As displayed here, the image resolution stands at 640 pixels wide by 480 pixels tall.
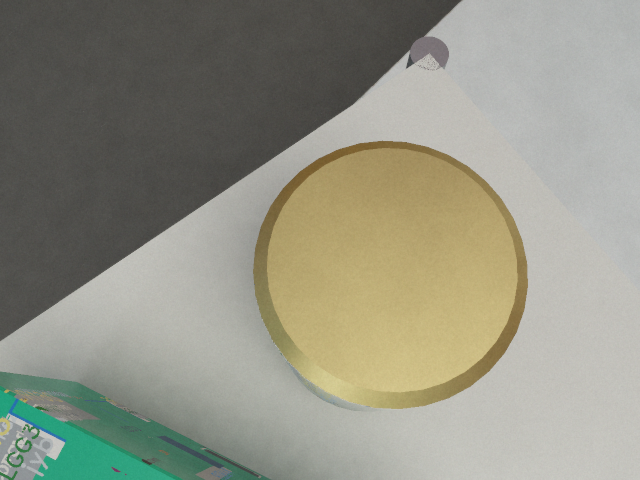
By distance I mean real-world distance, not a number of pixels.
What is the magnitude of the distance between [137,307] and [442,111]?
0.546 ft

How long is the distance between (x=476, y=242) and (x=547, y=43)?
0.68m

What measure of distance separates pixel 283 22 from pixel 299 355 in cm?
157.5

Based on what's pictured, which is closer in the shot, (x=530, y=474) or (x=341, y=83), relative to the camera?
(x=530, y=474)

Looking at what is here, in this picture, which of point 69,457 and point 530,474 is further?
point 530,474

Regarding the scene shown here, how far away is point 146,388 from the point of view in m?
0.26

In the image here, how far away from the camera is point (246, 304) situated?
0.27 metres

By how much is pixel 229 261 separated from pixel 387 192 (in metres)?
0.12

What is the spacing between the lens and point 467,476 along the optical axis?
0.836 ft

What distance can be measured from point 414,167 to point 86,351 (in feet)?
0.56

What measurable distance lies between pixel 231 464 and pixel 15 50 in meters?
1.64

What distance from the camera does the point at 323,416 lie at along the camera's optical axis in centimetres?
26.1

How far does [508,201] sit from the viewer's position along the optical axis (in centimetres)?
28.6

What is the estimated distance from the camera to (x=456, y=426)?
0.853ft

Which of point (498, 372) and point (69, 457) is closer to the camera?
point (69, 457)

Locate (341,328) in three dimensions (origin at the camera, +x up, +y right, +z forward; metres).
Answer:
(-0.023, 0.006, 0.161)

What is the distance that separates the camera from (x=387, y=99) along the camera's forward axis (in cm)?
30.0

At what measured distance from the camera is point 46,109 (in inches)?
61.08

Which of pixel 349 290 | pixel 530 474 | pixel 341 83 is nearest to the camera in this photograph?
pixel 349 290

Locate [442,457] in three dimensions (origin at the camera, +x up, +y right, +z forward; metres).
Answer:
(-0.089, 0.050, 0.257)

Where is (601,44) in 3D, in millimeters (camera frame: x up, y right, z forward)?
(235, 338, 756)

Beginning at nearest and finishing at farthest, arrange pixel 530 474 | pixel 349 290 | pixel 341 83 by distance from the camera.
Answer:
pixel 349 290
pixel 530 474
pixel 341 83

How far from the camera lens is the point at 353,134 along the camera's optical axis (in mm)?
295
